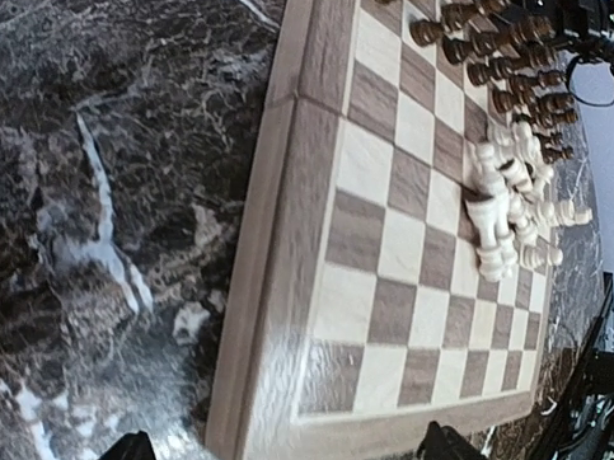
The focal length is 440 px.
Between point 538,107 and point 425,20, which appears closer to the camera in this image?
point 425,20

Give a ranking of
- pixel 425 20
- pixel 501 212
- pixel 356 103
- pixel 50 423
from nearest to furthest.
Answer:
pixel 50 423 → pixel 356 103 → pixel 425 20 → pixel 501 212

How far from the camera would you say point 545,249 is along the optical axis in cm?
30.7

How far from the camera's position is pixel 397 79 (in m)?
0.20

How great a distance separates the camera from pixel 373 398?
18.0cm

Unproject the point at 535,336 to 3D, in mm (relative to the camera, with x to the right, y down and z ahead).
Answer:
(183, 84, 308)

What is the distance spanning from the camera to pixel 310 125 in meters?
0.16

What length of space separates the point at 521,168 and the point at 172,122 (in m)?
0.21

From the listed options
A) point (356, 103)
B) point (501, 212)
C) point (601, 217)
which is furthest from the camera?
point (601, 217)

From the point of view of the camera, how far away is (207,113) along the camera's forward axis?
0.16 m

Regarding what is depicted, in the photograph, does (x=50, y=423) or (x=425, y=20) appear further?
(x=425, y=20)

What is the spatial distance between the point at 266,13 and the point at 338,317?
0.445 ft

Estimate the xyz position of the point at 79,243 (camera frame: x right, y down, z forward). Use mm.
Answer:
(-74, 5, 130)

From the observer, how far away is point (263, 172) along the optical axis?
6.40 inches

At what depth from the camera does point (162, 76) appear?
149 millimetres

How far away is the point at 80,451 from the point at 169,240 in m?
0.08

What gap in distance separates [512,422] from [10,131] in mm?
423

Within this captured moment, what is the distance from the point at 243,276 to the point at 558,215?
0.25m

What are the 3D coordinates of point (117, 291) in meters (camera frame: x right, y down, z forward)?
(-0.064, 0.021, 0.138)

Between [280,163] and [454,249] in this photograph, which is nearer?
[280,163]

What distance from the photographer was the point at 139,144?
0.14 metres

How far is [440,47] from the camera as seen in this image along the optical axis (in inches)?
8.85

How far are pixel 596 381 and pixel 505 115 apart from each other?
0.45 meters
